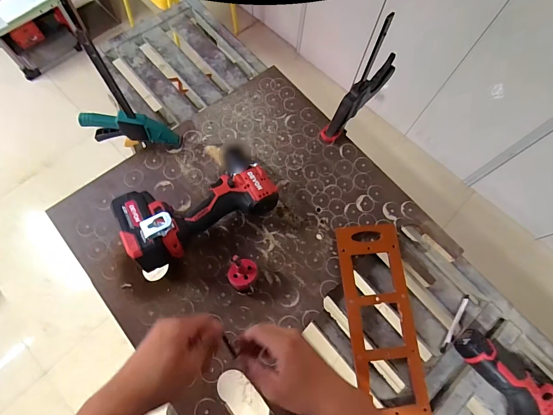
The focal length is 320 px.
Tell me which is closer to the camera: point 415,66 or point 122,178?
point 122,178

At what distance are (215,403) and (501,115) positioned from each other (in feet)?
4.85

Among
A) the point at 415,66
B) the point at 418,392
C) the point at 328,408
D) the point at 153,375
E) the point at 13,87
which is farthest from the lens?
the point at 13,87

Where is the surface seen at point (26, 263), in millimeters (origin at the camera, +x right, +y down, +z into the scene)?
(-1103, 249, 1411)

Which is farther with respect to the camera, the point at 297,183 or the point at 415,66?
the point at 415,66

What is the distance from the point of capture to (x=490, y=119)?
1379 millimetres

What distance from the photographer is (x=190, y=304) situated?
0.54 m

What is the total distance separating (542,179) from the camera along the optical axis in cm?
141.4

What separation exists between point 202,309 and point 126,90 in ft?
1.63

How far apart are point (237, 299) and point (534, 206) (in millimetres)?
1639

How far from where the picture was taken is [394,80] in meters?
1.56

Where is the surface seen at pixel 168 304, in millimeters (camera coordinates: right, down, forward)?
(-181, 162, 538)

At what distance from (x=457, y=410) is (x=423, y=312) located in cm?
15.3

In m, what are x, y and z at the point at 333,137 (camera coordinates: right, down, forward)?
(0.116, -0.141, 0.648)

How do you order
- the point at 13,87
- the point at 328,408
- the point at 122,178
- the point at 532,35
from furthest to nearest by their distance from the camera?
1. the point at 13,87
2. the point at 532,35
3. the point at 122,178
4. the point at 328,408

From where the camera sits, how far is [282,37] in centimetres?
193.2

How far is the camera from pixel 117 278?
0.54 m

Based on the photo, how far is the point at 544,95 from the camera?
115.9 cm

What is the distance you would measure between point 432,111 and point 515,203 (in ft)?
2.07

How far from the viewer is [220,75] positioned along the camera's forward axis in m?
0.73

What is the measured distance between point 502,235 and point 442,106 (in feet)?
2.82

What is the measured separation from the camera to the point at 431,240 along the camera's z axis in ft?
1.99
